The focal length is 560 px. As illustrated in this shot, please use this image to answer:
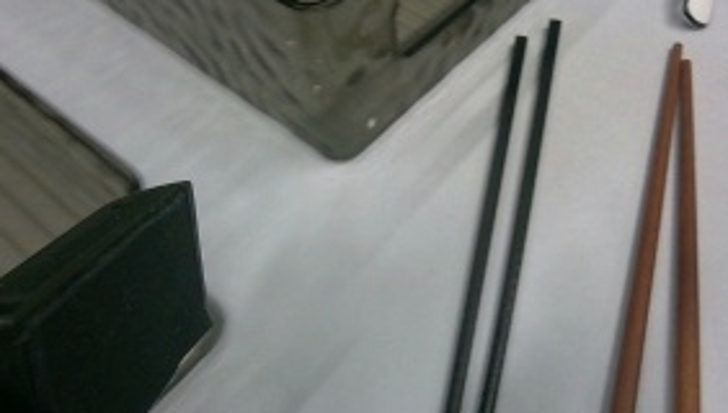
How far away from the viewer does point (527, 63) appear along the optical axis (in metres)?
0.252

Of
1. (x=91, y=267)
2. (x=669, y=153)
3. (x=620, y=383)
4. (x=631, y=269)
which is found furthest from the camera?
(x=669, y=153)

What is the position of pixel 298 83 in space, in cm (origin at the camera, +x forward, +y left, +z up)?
(20.2, 2.3, 4.4)

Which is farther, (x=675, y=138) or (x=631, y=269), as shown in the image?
(x=675, y=138)

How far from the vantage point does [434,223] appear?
0.210 metres

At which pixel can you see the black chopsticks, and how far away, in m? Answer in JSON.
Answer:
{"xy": [512, 249], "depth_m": 0.199}

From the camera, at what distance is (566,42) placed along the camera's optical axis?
0.258 meters

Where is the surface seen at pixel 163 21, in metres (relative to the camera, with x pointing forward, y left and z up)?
(0.254, 0.087, 0.081)

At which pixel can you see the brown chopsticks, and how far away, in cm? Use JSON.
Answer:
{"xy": [687, 274], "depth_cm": 18.7}

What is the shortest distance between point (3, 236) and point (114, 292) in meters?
0.185

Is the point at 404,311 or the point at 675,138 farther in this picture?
the point at 675,138

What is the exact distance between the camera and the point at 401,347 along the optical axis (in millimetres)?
186

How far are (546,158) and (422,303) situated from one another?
8.0cm

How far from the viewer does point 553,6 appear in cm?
27.3

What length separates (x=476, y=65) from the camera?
25.4cm

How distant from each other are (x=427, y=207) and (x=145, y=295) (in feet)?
0.489

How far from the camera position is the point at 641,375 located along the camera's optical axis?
173 mm

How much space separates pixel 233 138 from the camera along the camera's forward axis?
242mm

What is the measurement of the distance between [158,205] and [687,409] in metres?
0.163
